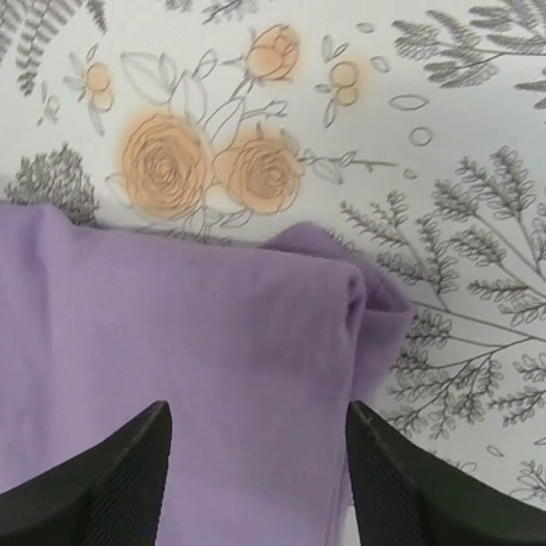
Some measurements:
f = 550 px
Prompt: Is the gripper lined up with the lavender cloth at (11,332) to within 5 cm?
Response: no

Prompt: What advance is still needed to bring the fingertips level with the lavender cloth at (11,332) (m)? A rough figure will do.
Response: Approximately 0.07 m.

